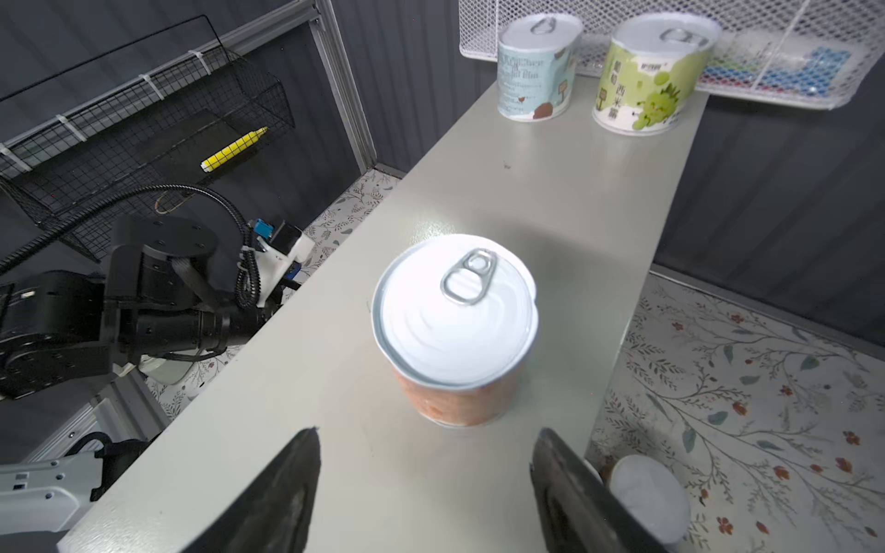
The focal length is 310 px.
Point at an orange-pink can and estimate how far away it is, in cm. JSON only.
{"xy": [455, 316], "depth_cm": 13.6}
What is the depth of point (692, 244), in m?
0.550
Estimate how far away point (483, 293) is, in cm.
13.9
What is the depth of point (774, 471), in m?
0.400
